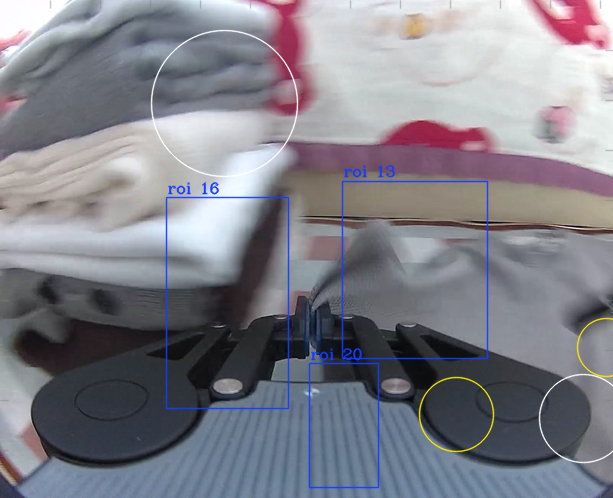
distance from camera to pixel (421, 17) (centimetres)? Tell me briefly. The depth is 29.4 centimeters.
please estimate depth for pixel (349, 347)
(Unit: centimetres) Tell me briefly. It's 9.7 centimeters away.
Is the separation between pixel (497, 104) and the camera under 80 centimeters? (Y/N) Y
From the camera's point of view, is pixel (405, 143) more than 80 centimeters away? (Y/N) N
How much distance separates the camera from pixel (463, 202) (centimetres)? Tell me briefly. Around 42.5 centimeters.
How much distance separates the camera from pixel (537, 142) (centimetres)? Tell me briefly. It's roughly 35.3 centimeters from the lens.
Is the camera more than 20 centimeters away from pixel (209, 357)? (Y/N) N
